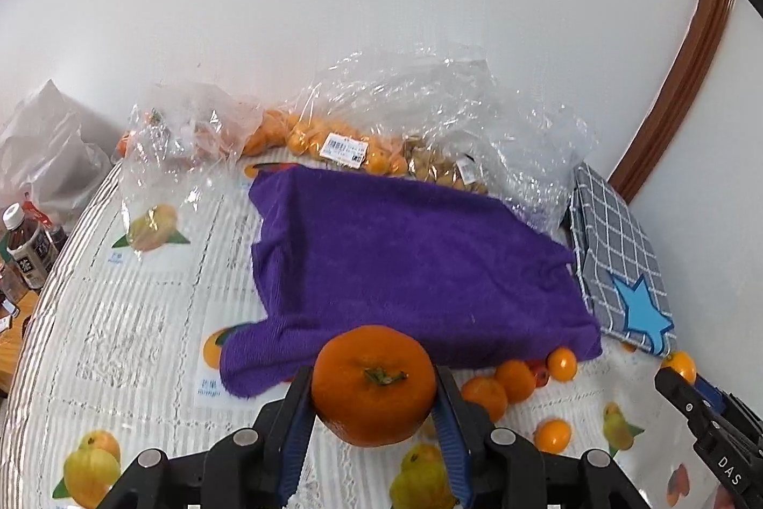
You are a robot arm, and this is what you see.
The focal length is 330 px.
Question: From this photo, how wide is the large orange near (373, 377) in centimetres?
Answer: 4.0 centimeters.

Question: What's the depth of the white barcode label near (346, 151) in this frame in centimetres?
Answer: 41.0 centimeters.

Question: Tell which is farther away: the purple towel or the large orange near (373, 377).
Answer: The purple towel.

